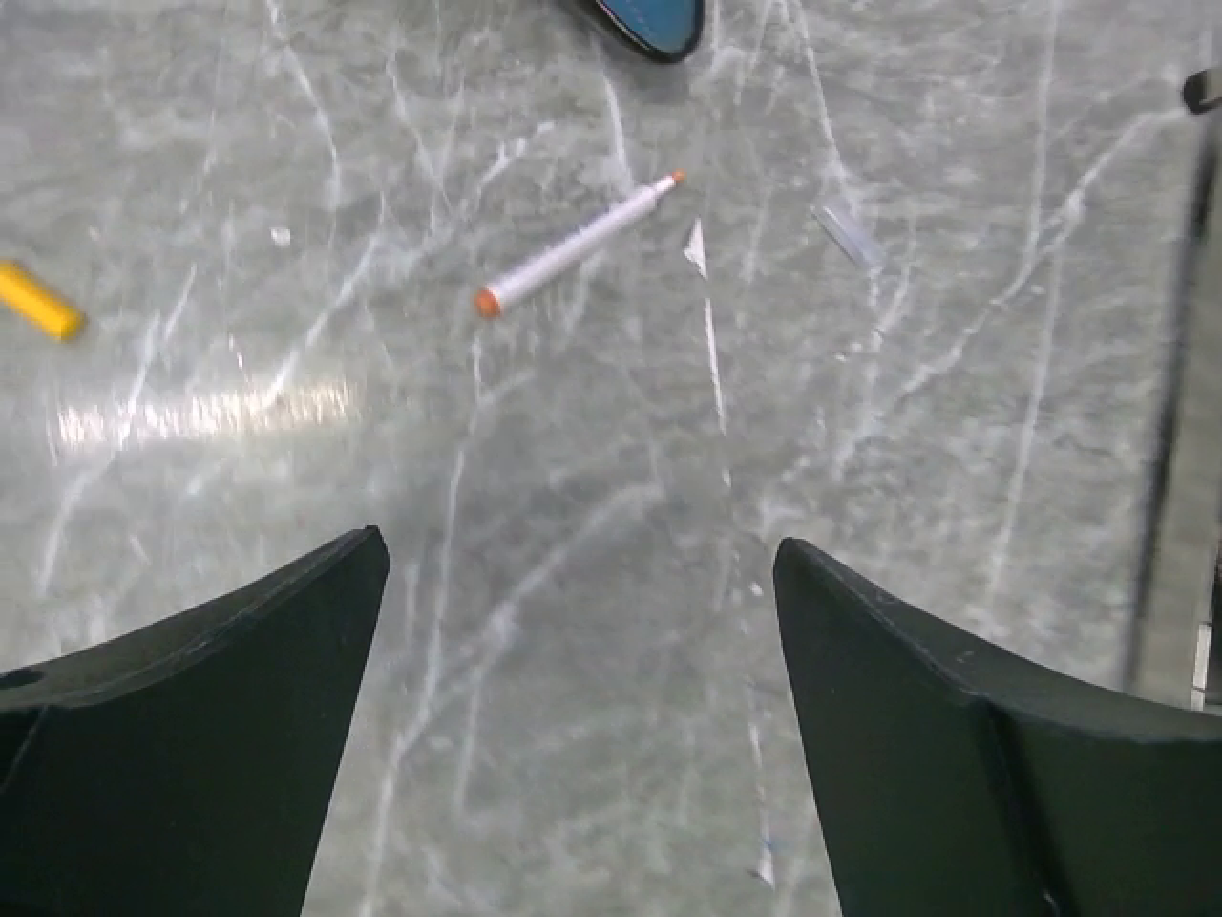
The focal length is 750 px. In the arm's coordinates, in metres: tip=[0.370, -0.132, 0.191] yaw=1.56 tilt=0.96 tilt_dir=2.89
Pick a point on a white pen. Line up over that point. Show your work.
White pen: at (510, 287)
Going straight down, the gripper lands at: (464, 521)
Offset right in the picture ≈ 0.016 m
Offset up in the picture ≈ 0.098 m
Picture right, in the arm's axes = (cos(yaw), sin(yaw)) = (cos(1.56), sin(1.56)) = (0.011, 1.000)
Picture up, in the arm's axes = (-sin(yaw), cos(yaw)) = (-1.000, 0.011)
Move = offset right × picture right + offset up × picture up = 0.016 × (0.011, 1.000) + 0.098 × (-1.000, 0.011) = (-0.098, 0.017) m
New position = tip + move = (0.370, -0.132) + (-0.098, 0.017) = (0.272, -0.115) m
Length of the move = √((-0.098)² + 0.017²) = 0.099 m
Lined up to begin with (within 0.02 m)? 0.099 ≥ 0.02, so no
